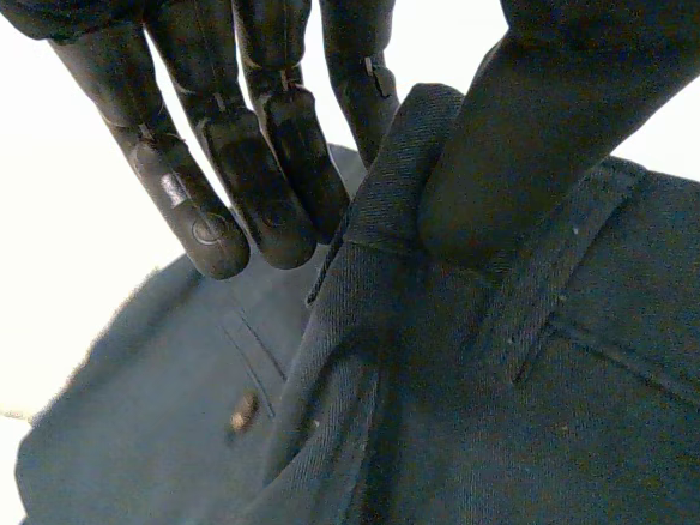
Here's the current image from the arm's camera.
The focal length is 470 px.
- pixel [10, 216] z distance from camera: 409 mm
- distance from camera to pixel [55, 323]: 447 mm
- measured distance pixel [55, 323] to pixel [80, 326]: 22 mm
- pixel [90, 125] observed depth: 429 mm
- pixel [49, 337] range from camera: 447 mm
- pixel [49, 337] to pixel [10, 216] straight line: 120 mm
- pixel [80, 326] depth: 460 mm
